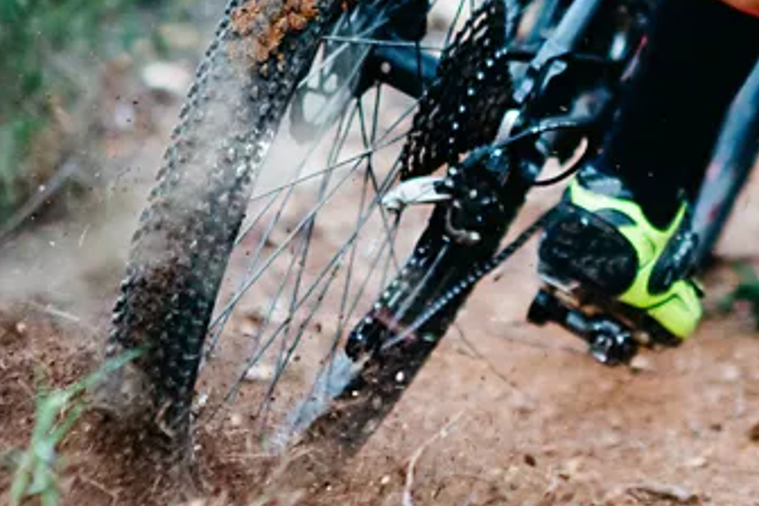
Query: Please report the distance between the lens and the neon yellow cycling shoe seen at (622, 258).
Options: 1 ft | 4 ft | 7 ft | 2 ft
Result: 4 ft
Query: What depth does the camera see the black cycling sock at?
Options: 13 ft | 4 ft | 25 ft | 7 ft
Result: 4 ft
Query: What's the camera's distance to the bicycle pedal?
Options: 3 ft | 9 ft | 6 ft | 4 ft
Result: 4 ft
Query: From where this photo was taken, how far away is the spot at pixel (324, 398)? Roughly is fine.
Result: 4 ft
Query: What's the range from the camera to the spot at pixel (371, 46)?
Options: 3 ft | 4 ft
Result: 4 ft
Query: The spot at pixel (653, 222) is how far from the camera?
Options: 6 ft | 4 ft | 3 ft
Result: 4 ft
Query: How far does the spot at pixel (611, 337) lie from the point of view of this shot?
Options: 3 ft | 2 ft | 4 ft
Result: 4 ft
